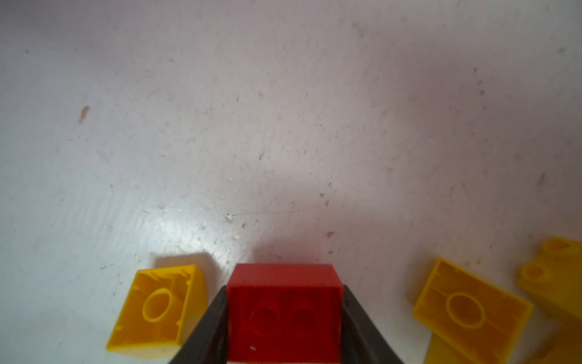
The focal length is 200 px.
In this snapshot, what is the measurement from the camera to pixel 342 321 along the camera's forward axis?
7.6cm

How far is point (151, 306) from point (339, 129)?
0.404 ft

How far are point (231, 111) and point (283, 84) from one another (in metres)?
0.03

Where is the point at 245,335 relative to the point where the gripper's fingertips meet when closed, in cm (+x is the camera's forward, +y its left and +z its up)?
(-1.6, 1.2, -0.5)

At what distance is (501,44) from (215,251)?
0.18 meters

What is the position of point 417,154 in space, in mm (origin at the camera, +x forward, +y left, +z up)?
(106, -72, 13)

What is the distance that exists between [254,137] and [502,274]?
5.85 inches

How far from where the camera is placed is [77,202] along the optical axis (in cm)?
11.4

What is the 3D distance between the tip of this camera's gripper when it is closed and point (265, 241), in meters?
0.03

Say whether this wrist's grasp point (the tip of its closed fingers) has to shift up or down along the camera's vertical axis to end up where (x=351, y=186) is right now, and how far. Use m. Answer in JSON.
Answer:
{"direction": "up", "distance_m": 0.048}

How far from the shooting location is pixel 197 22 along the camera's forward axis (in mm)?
107

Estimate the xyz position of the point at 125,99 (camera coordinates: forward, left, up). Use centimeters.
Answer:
(11.0, 8.3, 4.2)

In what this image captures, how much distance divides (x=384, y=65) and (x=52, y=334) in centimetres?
23.4

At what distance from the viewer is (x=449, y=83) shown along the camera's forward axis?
105 millimetres

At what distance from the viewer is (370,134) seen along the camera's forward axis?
4.21 inches

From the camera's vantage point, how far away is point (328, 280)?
3.38 inches

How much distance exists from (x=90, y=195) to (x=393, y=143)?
0.17 meters

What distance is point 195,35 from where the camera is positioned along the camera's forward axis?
10.7 cm

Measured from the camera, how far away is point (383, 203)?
10.8 cm

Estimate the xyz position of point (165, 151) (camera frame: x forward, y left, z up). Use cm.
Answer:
(11.1, 6.2, 1.5)

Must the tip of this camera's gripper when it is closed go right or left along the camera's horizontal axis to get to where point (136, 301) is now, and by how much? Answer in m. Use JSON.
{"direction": "left", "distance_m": 0.068}

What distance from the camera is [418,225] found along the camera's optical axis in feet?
0.35
